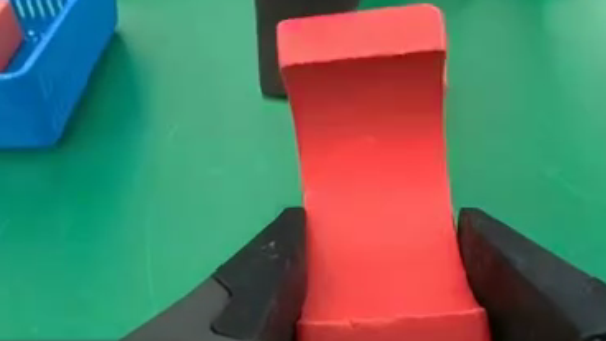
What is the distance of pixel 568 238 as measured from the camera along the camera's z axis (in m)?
0.225

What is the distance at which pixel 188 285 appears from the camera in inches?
8.81

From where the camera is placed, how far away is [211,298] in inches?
2.77

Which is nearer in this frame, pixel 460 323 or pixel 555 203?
pixel 460 323

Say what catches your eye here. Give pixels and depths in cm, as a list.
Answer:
- red curved block (369, 162): 10.1 cm

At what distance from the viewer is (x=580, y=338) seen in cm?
5.9

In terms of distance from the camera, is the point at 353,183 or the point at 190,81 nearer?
the point at 353,183

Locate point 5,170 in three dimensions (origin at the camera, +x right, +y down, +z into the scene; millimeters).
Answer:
(-150, 0, 277)

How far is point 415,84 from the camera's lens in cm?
9.3

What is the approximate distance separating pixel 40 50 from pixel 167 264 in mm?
116

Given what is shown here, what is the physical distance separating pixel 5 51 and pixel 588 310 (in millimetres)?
352

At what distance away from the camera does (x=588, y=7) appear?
0.346 meters

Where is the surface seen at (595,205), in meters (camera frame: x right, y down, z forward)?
(0.133, 0.016, 0.236)

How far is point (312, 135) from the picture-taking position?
102 mm

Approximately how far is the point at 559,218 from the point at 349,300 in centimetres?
17.9

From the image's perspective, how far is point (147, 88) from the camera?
1.036 feet

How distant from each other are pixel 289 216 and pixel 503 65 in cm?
25.1

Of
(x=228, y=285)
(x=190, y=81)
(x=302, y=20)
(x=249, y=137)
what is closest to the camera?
(x=228, y=285)
